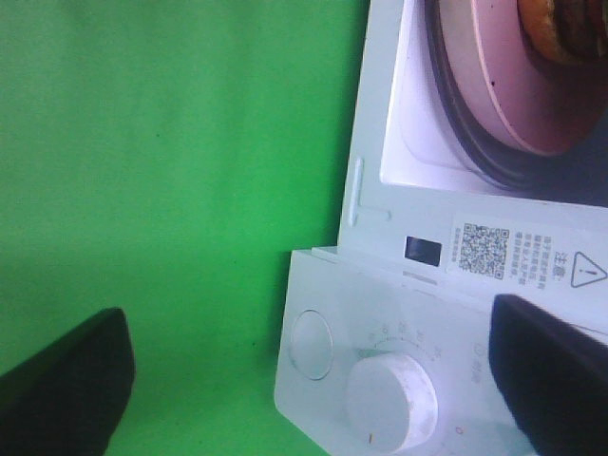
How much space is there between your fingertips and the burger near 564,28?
0.273 m
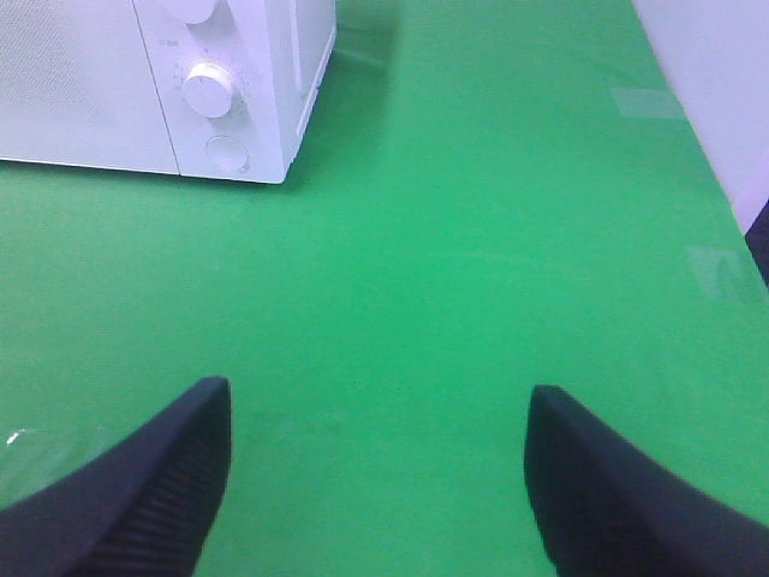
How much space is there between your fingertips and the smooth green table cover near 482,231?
0.405 m
